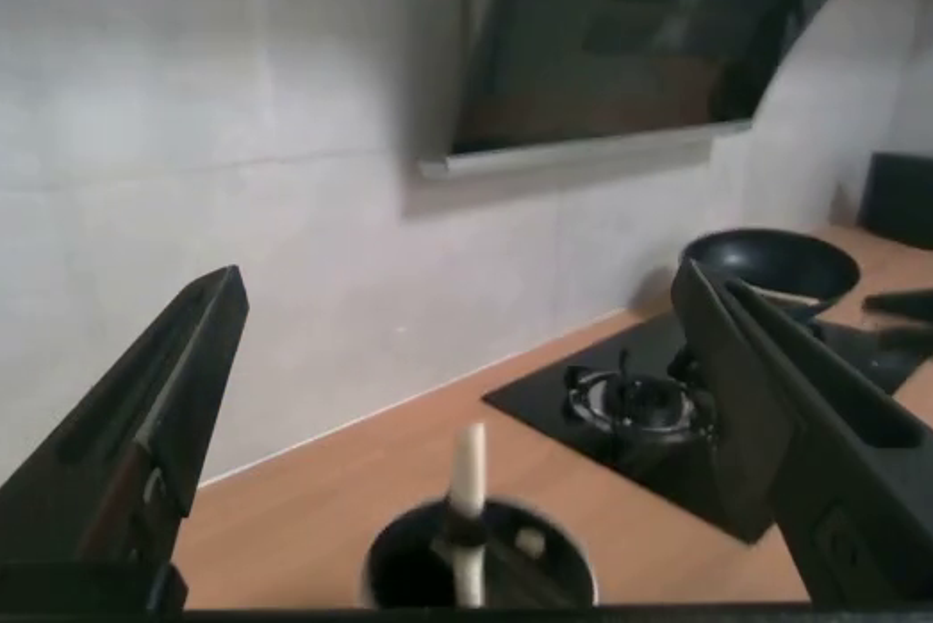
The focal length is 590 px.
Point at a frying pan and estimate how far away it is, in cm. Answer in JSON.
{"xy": [796, 266], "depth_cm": 105.4}
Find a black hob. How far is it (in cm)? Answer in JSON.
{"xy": [605, 400], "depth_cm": 86.7}
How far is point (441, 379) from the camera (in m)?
1.026
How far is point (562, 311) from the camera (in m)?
1.189
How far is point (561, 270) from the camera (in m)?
1.143
